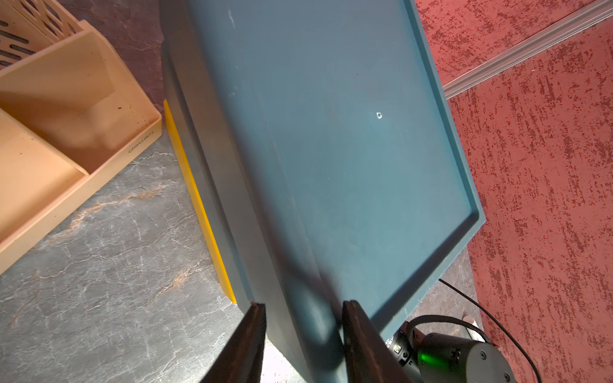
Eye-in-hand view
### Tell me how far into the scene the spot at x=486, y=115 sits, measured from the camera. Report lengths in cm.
Maybe 62.3 centimeters.

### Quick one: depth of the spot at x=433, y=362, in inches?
Estimated at 8.7 inches.

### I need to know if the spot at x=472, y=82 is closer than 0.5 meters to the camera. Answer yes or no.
no

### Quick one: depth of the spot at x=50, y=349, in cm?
The depth is 19.5 centimeters.

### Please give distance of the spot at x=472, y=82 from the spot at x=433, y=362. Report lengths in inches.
About 28.7 inches apart.

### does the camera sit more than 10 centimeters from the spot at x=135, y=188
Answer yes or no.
yes

